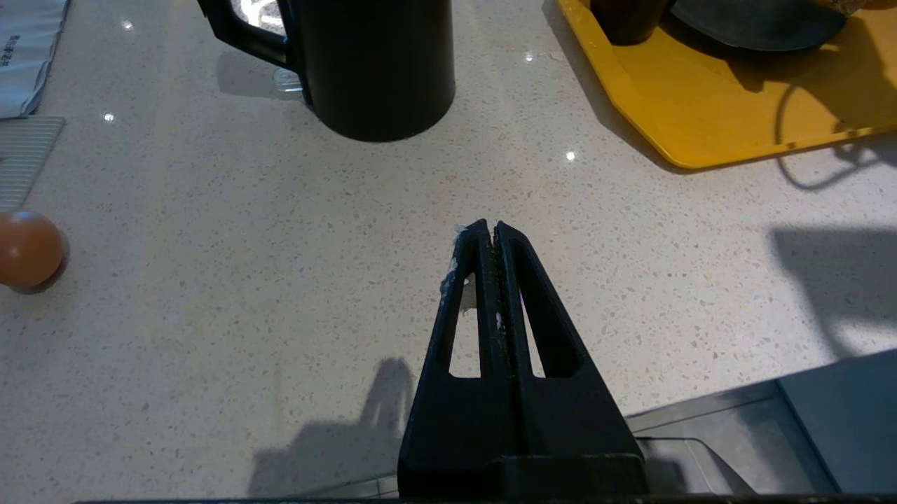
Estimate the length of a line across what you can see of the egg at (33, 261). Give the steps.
Physical span ≈ 5.4 cm
Endpoints: (33, 213), (33, 290)
Span in pixels = 290 - 213 = 77 px
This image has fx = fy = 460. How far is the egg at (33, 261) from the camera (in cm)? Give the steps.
Distance = focal length · physical span / span in pixels = 460 · 5.4 / 77 = 32.3 cm
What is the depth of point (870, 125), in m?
0.406
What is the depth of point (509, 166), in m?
0.382
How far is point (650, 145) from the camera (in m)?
0.394
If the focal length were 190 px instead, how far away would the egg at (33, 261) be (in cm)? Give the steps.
Distance = focal length · physical span / span in pixels = 190 · 5.4 / 77 = 13.3 cm
